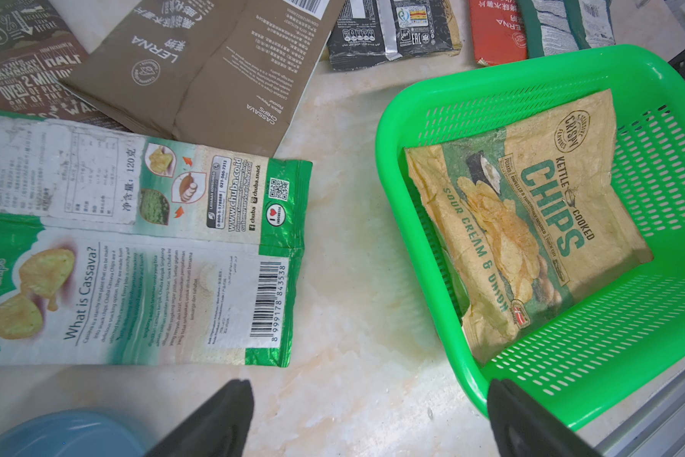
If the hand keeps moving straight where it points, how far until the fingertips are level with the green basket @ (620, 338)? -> 10.1 cm forward.
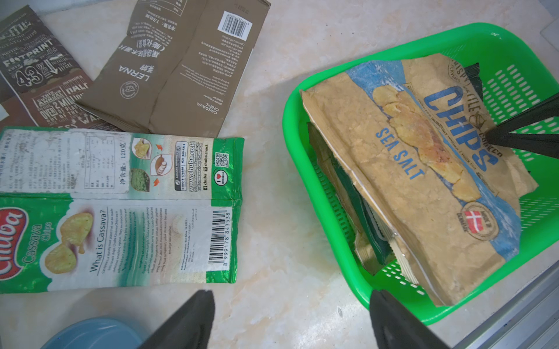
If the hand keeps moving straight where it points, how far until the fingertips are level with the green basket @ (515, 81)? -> 25.1 cm forward.
